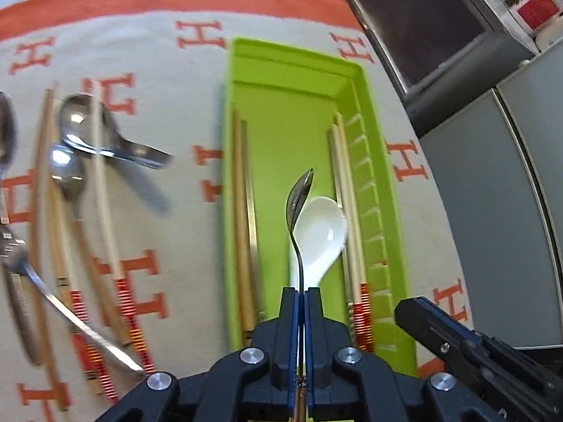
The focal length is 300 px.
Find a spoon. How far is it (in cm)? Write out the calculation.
Pixel: (322, 225)
Edges: (314, 197), (328, 269)
Apparent size = sqrt((328 - 314)**2 + (269 - 197)**2) = 73 px
Actual size ~ 5.4 cm
Distance = focal length * actual size / apparent size = 300 * 5.4 / 73 = 22.2 cm
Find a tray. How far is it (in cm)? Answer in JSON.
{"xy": [286, 92], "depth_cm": 25.3}
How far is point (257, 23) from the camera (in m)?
0.27
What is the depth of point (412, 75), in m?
0.65
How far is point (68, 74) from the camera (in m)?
0.18
